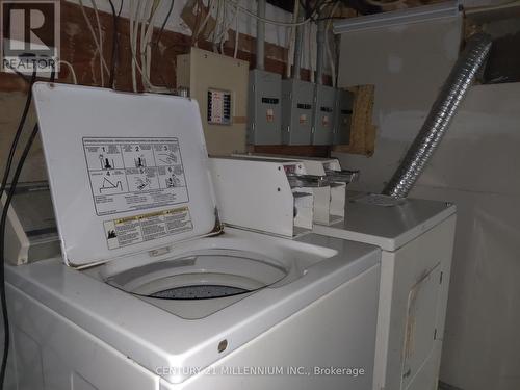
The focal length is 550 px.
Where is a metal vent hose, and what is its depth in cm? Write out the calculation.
Position in the image: (439, 117)
Edges: (393, 196), (485, 35)
Apparent size = sqrt((485 - 393)^2 + (196 - 35)^2) = 185 px
Actual size: about 71.3 cm
Distance from the camera = focal length * actual size / apparent size = 550 * 71.3 / 185 = 212.0 cm
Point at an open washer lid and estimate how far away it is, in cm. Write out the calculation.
Position in the image: (123, 171)
Edges: (44, 83), (185, 239)
Apparent size = sqrt((185 - 44)^2 + (239 - 83)^2) = 210 px
Actual size: about 56.0 cm
Distance from the camera = focal length * actual size / apparent size = 550 * 56.0 / 210 = 146.7 cm
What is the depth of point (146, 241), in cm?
147.0
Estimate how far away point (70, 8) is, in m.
1.590
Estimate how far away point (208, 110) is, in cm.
183.1
